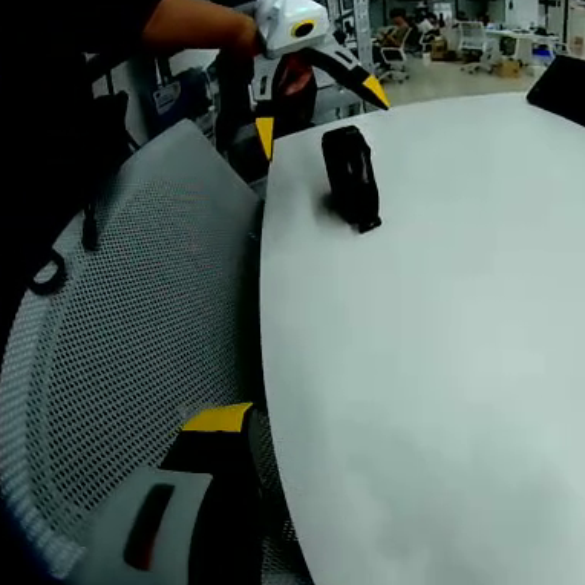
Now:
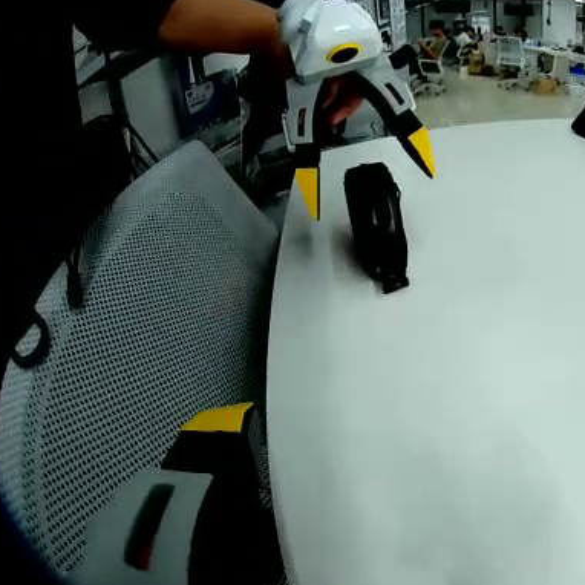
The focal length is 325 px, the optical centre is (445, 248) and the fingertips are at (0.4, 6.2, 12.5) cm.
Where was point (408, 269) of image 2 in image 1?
[380, 211]
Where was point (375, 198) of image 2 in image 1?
[350, 153]
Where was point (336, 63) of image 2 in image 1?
[297, 37]
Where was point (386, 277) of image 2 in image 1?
[361, 220]
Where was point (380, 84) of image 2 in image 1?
[331, 53]
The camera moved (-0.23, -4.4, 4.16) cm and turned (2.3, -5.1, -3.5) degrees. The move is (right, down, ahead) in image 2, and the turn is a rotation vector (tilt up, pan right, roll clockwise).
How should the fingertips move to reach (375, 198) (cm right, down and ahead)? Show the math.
Match in image 1: (350, 153)
Lens distortion: too large to triangulate
Estimated depth ≈ 27.7 cm
Right of the camera ≈ -6.1 cm
Down from the camera ≈ -4.4 cm
From the fingertips = (right, down, depth) − fingertips = (-6.1, -4.4, 27.7) − (0.4, 6.2, 12.5) = (-6.5, -10.6, 15.2) cm
Between the fingers? no
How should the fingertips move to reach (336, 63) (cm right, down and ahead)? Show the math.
Match in image 1: (297, 37)
Lens distortion: too large to triangulate
Estimated depth ≈ 22.3 cm
Right of the camera ≈ -9.0 cm
Down from the camera ≈ -15.1 cm
From the fingertips = (right, down, depth) − fingertips = (-9.0, -15.1, 22.3) − (0.4, 6.2, 12.5) = (-9.4, -21.3, 9.8) cm
Between the fingers? no
